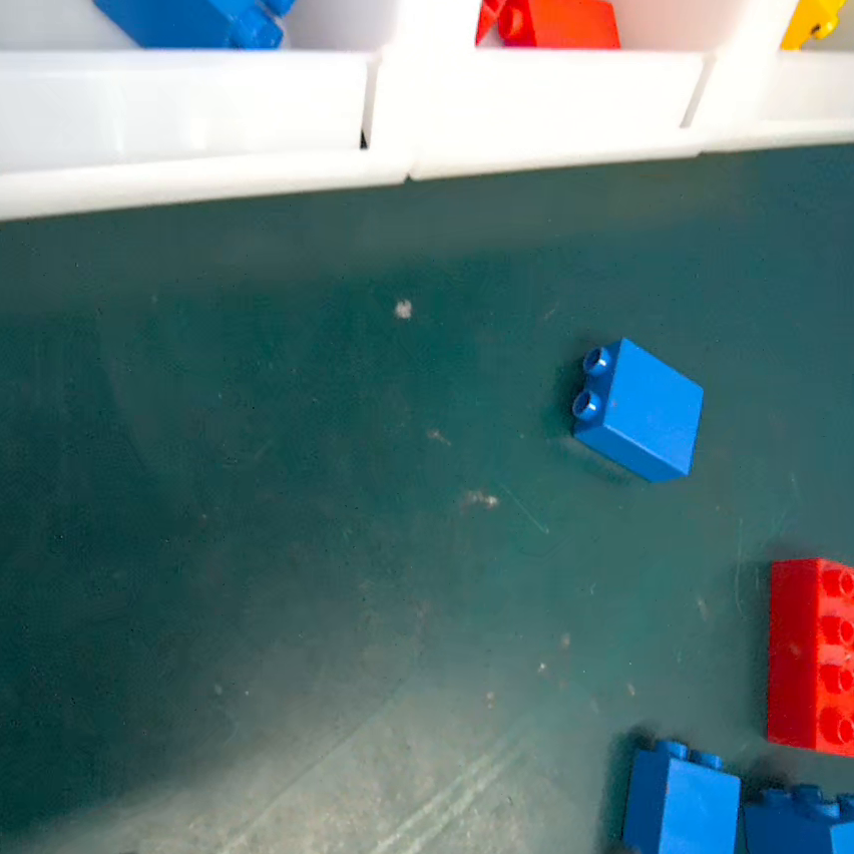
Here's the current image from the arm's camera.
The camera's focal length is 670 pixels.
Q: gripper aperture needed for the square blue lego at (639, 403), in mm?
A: 43
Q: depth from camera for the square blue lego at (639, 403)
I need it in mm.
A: 222
